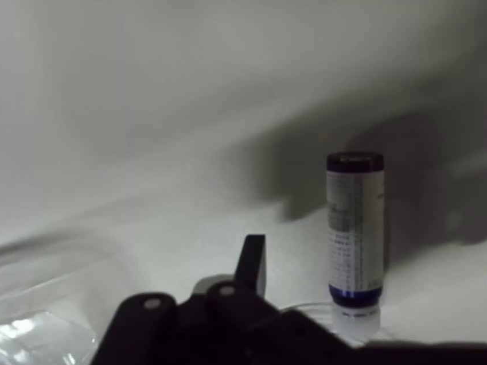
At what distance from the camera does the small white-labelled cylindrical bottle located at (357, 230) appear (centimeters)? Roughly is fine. About 18 cm from the camera.
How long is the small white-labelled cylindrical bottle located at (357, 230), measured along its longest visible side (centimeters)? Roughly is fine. Somewhere around 7 cm.
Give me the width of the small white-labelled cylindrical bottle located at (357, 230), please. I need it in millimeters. I'd estimate 25 mm.
